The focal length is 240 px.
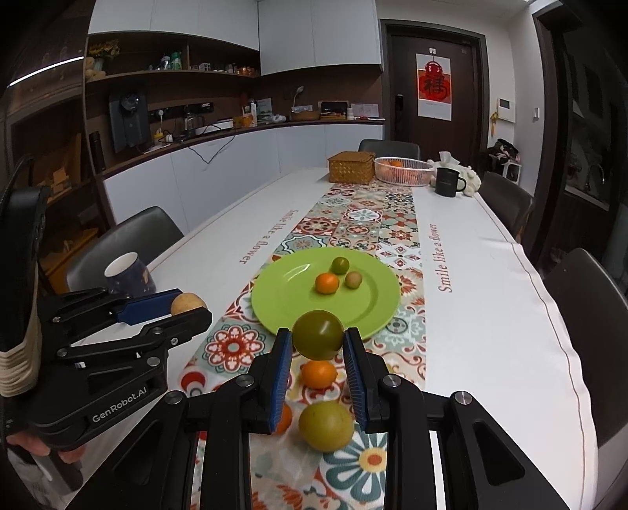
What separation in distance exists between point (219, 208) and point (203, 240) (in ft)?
2.956

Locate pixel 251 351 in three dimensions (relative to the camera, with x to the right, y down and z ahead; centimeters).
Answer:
(-8.4, 10.3, 28.8)

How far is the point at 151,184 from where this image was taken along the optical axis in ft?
2.826

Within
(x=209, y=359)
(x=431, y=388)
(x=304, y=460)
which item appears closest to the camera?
(x=304, y=460)

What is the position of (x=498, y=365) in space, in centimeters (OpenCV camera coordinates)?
(23.5, 12.3, 23.2)

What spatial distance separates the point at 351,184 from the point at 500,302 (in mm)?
684

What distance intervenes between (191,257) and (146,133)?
118.9 centimetres

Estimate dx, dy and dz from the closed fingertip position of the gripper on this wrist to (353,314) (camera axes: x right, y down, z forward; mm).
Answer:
(48, 24, 195)

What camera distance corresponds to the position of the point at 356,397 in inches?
2.93

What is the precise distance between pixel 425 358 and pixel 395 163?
0.898 metres

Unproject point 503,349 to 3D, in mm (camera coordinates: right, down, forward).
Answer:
(256, 109, 248)

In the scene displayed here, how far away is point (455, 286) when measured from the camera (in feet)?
1.191

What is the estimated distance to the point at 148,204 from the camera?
87.9 centimetres

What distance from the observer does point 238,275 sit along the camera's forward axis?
1.397ft

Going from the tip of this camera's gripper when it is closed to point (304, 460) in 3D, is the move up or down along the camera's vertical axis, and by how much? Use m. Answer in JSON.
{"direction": "down", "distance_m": 0.141}

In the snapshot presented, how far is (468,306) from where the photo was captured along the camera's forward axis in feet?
1.060

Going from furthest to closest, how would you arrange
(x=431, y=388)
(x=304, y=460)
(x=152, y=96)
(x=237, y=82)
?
(x=237, y=82)
(x=152, y=96)
(x=431, y=388)
(x=304, y=460)

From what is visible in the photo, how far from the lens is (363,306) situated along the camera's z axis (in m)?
0.334

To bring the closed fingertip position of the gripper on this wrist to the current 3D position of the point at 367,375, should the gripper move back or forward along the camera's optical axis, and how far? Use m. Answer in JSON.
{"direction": "back", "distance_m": 0.052}

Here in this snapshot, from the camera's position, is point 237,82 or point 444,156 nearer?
point 444,156

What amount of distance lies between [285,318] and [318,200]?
49.5 cm

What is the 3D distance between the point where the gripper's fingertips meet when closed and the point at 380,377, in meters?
0.055

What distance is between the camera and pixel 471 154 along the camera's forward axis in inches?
70.56

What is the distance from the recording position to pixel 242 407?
0.064 metres

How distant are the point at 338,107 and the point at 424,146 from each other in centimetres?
88.5

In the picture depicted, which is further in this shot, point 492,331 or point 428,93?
point 428,93

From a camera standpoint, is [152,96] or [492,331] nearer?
[492,331]
